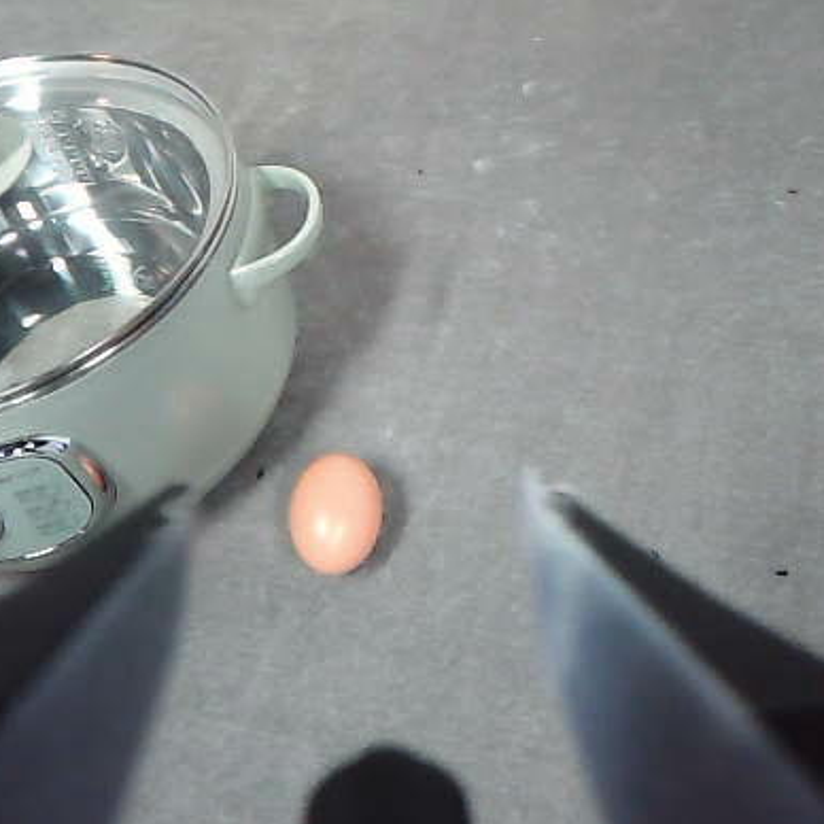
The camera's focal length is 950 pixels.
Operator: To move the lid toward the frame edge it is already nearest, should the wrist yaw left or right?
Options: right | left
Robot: right
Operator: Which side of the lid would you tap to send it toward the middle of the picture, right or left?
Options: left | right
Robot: left
